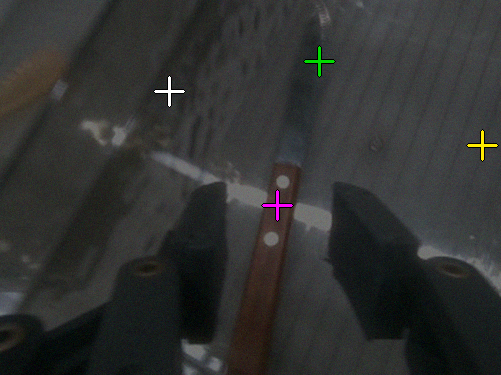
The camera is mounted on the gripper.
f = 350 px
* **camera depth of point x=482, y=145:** 0.17 m.
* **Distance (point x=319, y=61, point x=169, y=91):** 0.08 m.
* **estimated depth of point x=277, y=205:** 0.17 m.
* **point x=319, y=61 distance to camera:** 0.20 m.
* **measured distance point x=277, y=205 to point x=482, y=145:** 0.10 m.
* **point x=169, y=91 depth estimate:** 0.20 m.
